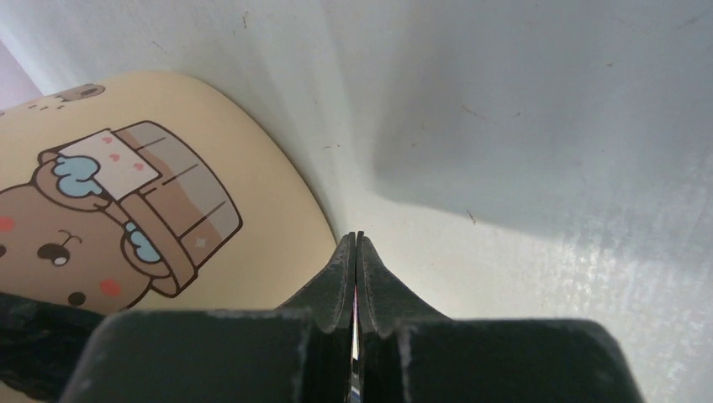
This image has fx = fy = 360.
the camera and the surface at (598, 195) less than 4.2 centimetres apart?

no

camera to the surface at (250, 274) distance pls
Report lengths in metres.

0.155 metres

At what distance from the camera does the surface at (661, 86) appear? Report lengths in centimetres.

7.5 centimetres

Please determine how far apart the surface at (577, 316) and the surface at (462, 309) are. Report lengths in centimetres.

5.3 centimetres

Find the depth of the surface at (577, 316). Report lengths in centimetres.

12.7 centimetres

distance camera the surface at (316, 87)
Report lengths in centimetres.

14.5 centimetres

